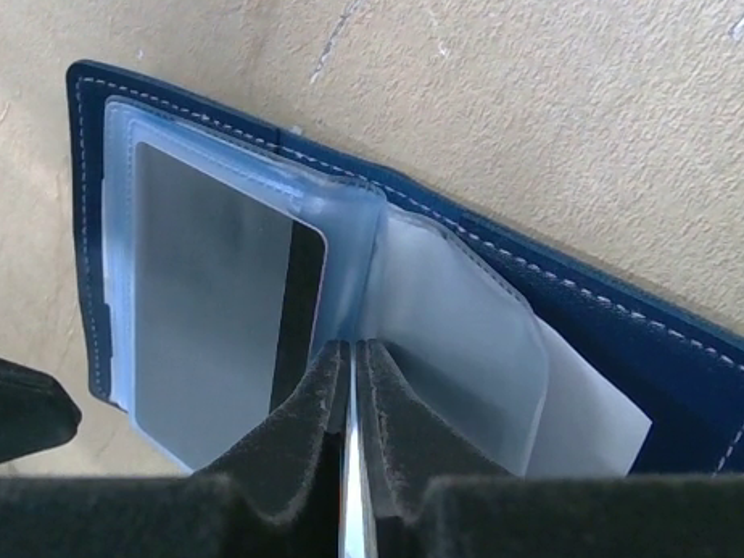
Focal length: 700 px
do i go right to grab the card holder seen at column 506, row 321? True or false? True.
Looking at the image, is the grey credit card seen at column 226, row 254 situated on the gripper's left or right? left
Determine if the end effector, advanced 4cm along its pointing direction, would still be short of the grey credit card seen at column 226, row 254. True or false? False.
